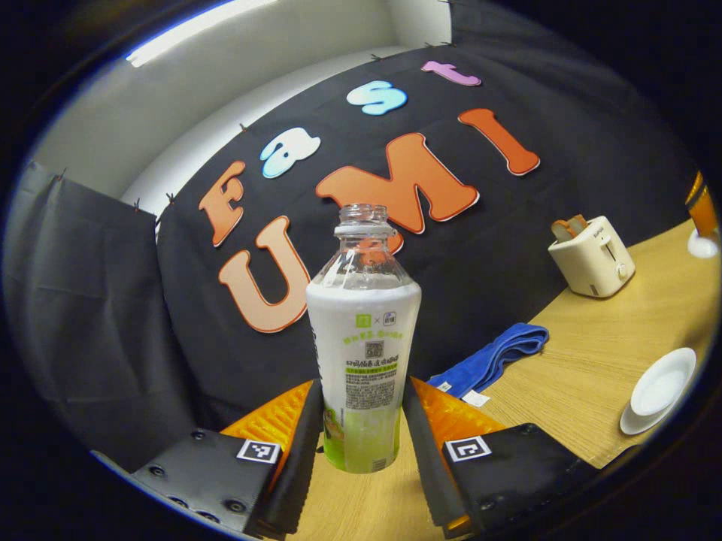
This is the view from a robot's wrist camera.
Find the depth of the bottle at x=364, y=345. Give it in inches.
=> 3.8
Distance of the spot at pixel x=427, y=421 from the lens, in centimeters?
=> 8.4
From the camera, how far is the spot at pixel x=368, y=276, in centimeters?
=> 9.9
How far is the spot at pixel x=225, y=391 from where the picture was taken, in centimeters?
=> 62.0
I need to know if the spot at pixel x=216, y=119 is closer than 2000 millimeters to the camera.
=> yes
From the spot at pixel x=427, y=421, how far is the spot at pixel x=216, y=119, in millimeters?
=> 1950
